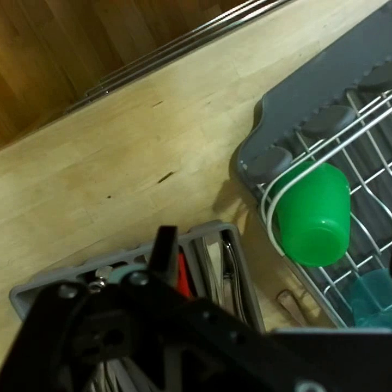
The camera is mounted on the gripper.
What's the as-the-crow-flies distance from the grey tray at (215, 223) to the utensil handle at (290, 306)?
Answer: roughly 16.2 centimetres
Looking at this photo, would you say the utensil handle at (290, 306) is nearer to the camera than the point at (67, 327)?
Answer: no
Assess if the grey tray at (215, 223) is at a larger distance from the camera than the point at (92, 24).
Answer: no
Camera-to-point at (375, 155) range?
Answer: roughly 41.8 centimetres
Tell me the distance from the camera to the point at (317, 156).
Answer: roughly 40.3 centimetres
